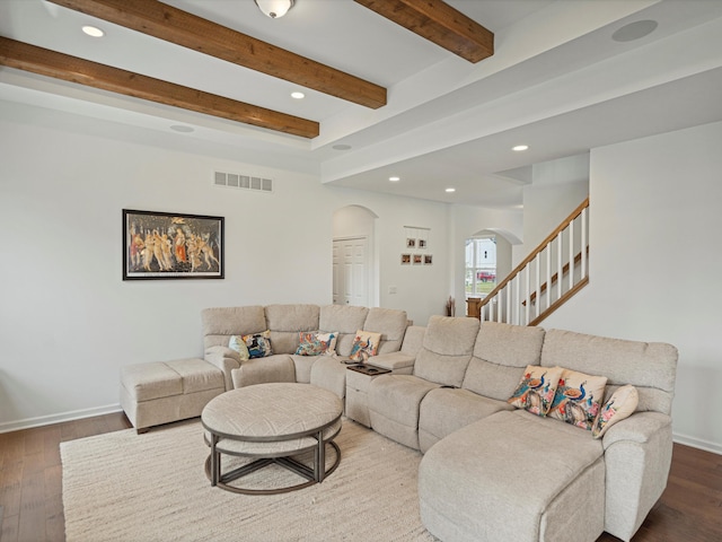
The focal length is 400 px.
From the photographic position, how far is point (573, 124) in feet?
10.9

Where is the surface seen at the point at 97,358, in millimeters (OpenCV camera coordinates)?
(-2670, 886, 4043)

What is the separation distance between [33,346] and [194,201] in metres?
2.10

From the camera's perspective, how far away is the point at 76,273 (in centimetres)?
391

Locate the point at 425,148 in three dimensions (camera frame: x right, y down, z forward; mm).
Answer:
(673, -1270, 4137)

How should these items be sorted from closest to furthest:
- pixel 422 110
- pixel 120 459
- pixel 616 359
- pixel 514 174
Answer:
pixel 616 359, pixel 120 459, pixel 422 110, pixel 514 174

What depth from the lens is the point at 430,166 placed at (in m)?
4.78

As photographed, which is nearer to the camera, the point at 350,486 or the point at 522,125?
the point at 350,486

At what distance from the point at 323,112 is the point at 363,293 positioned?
341 cm

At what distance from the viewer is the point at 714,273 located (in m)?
3.31

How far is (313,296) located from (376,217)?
1.82 m

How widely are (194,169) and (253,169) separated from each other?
29.1 inches

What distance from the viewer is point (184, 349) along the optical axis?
4566mm

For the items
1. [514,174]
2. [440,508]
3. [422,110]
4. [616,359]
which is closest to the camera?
[440,508]

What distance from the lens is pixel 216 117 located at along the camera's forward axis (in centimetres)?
416

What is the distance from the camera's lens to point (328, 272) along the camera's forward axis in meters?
5.91

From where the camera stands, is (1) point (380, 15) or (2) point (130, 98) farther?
(2) point (130, 98)

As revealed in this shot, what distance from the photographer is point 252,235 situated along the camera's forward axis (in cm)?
514

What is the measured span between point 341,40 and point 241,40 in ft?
2.30

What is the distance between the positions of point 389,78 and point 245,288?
9.91 feet

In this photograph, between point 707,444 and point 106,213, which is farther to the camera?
point 106,213

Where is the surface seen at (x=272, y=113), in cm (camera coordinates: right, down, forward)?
(-94, -168, 425)

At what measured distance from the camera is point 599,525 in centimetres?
210
